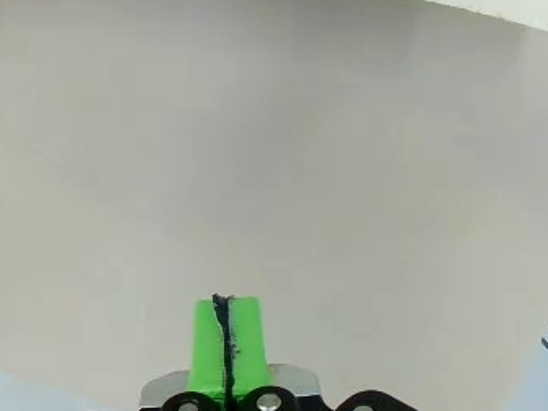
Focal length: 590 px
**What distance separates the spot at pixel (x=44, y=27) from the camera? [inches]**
13.0

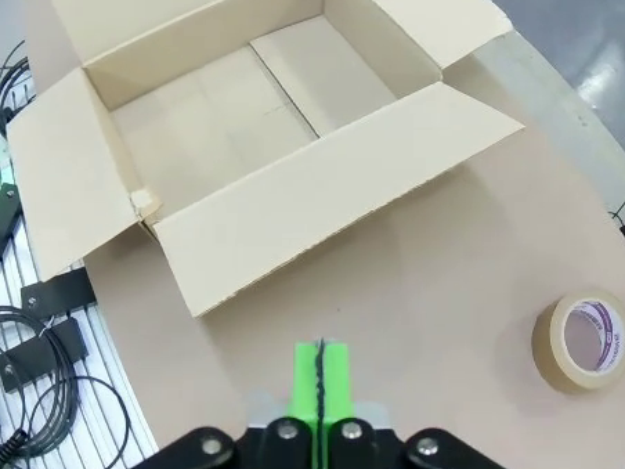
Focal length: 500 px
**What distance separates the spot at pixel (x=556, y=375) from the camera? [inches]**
17.9

